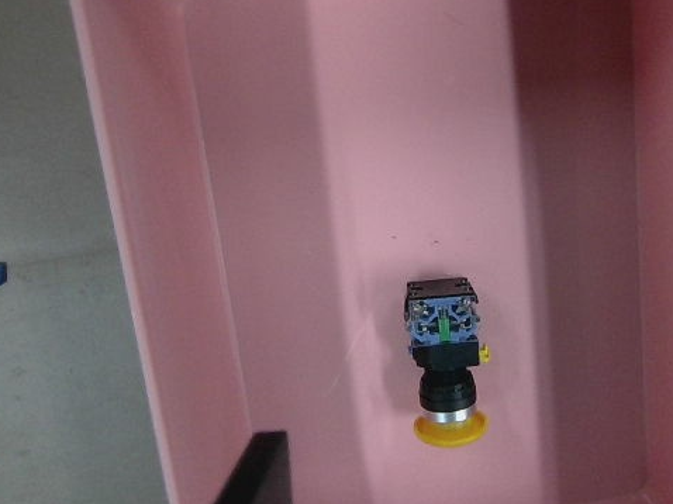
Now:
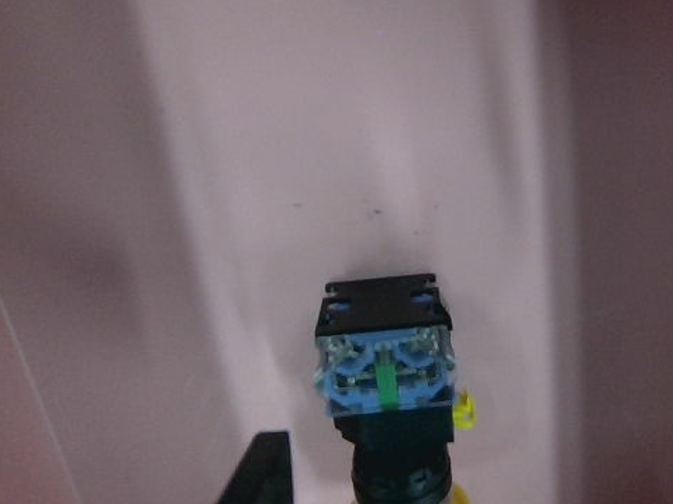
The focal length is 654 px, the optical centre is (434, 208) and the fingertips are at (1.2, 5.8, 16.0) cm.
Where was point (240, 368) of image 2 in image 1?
[355, 333]
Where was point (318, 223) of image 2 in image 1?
[405, 248]
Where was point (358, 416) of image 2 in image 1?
[428, 347]
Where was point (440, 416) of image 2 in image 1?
[472, 348]
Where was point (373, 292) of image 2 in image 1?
[435, 283]
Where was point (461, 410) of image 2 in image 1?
[482, 351]
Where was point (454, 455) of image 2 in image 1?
[477, 383]
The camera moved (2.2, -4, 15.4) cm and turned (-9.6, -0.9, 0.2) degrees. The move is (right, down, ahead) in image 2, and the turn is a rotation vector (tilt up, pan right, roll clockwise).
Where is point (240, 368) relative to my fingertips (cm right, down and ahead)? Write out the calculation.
Same point in image 1: (355, 333)
Lens distortion: small
Corrected for the turn = (355, 333) rotated by (9.6, 0.9, -0.2) degrees = (367, 222)
Parallax in y = 222 - 368 = -146 px
Pixels from centre = 222 - 208 = 14 px
Depth = (focal length · move down - pixels from centre · move ahead) / parallax = (654 · (-4) - 14 · 15.4) / (-146) = (-2616 - 215.6) / (-146) = -2831.6 / (-146) = 19.4 cm
Right of the camera = (x - centre x) · depth / focal length = (240 - 434) · 19.4 / 654 = -5.8 cm
Down from the camera = (y - centre y) · depth / focal length = (368 - 208) · 19.4 / 654 = 4.7 cm
From the fingertips = (right, down, depth) - fingertips = (-5.8, 4.7, 19.4) - (1.2, 5.8, 16.0) = (-7.0, -1.1, 3.4) cm
Between the fingers? no
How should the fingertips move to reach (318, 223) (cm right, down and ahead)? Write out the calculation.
Same point in image 1: (405, 248)
Lens distortion: small
Corrected for the turn = (405, 248) rotated by (9.6, 0.9, -0.2) degrees = (415, 138)
Parallax in x = 415 - 318 = 97 px
Pixels from centre = 415 - 434 = -19 px
Depth = (focal length · move right - pixels from centre · move ahead) / parallax = (654 · 2.2 - (-19) · 15.4) / 97 = (1438.8 - (-292.6)) / 97 = 1731.4 / 97 = 17.8 cm
Right of the camera = (x - centre x) · depth / focal length = (318 - 434) · 17.8 / 654 = -3.2 cm
Down from the camera = (y - centre y) · depth / focal length = (223 - 208) · 17.8 / 654 = 0.4 cm
From the fingertips = (right, down, depth) - fingertips = (-3.2, 0.4, 17.8) - (1.2, 5.8, 16.0) = (-4.4, -5.4, 1.8) cm
Between the fingers? no
